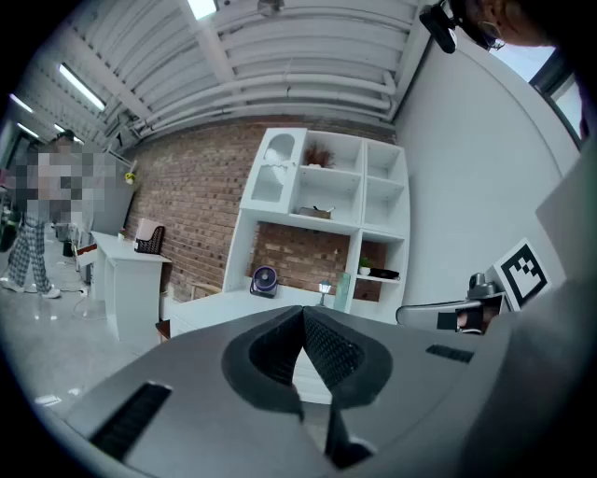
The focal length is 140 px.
At which pixel can you see the arched cabinet door, and how far away, in m? If it isn't there, say 'skip'.
(278, 171), 0.806 meters
What's the distance from my viewpoint to pixel (359, 174) (m)? Reply in plain English.
Its depth is about 0.772 meters.
depth from camera for pixel (201, 274)
In m, please. Reply in plain English.
Estimated at 1.066 meters.
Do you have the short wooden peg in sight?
no
